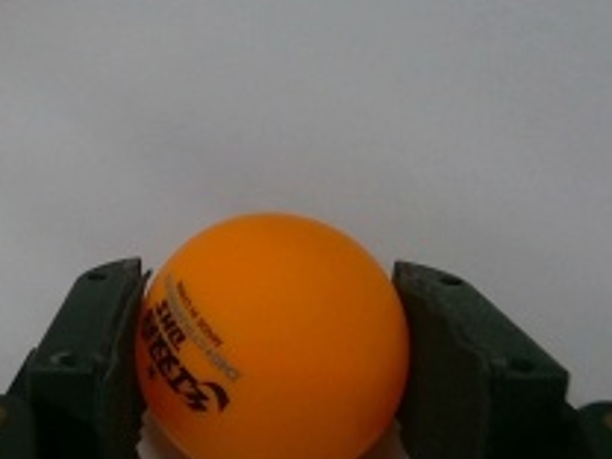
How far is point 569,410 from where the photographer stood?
70 mm

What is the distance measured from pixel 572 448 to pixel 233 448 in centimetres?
3.4

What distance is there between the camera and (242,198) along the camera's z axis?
0.135m

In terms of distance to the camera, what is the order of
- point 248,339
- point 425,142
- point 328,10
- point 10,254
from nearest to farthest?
point 248,339 < point 10,254 < point 425,142 < point 328,10

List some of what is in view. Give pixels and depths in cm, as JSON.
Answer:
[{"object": "orange ball", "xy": [272, 348], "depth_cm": 6.7}]

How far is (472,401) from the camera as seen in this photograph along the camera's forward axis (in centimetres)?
7.0

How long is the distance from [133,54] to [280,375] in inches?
4.54

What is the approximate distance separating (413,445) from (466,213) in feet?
0.212

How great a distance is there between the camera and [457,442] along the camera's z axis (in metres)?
0.073

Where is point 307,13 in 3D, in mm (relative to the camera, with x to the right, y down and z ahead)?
(0, -55, 169)

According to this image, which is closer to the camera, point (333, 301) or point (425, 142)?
point (333, 301)

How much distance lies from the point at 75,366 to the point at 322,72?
0.110 metres

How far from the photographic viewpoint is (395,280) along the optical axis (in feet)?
0.304

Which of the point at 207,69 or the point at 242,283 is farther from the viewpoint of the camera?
the point at 207,69

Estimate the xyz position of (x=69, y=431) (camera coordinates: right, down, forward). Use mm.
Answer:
(-24, 21, 62)

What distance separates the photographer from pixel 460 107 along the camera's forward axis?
0.153 metres

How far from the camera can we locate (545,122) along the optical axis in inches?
5.98

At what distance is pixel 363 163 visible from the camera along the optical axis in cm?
14.2
